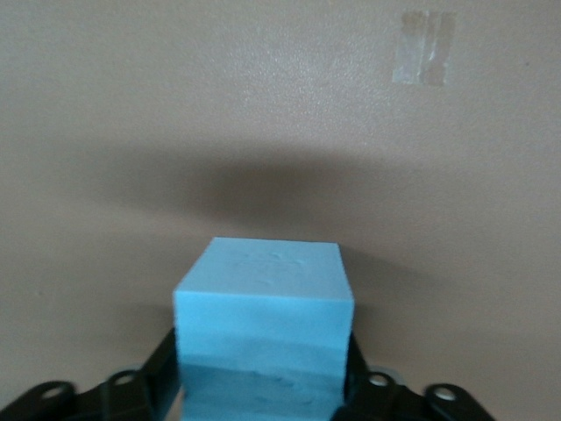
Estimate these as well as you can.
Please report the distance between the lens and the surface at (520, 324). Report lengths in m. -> about 0.171 metres
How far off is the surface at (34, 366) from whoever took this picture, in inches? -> about 7.4 inches
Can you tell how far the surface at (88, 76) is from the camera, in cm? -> about 14.7 centimetres
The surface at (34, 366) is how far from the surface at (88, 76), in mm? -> about 160 millimetres
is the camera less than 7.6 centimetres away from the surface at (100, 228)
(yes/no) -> no
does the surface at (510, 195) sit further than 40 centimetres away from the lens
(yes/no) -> no
